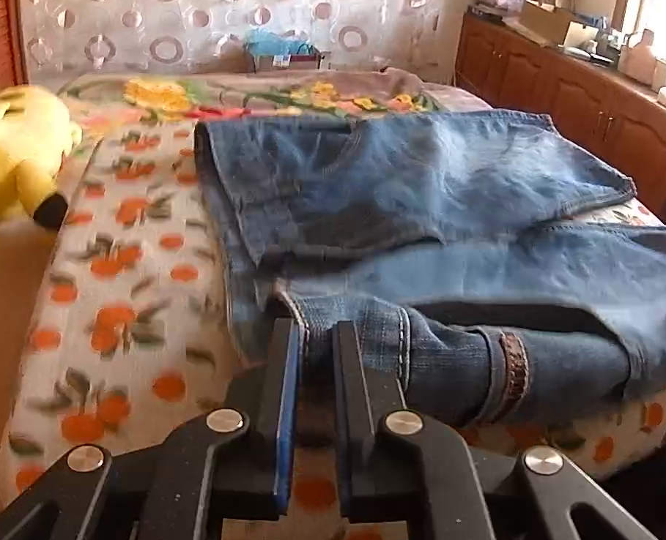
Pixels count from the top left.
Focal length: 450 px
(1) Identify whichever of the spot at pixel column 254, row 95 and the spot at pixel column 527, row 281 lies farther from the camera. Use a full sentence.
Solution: For the spot at pixel column 254, row 95 versus the spot at pixel column 527, row 281, the deeper object is the spot at pixel column 254, row 95.
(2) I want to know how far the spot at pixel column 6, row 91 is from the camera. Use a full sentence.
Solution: Measured from the camera, the spot at pixel column 6, row 91 is 67.4 cm away.
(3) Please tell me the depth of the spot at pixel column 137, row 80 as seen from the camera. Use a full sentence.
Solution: The spot at pixel column 137, row 80 lies at roughly 115.3 cm from the camera.
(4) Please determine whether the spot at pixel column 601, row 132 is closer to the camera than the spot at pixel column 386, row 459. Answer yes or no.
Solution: no
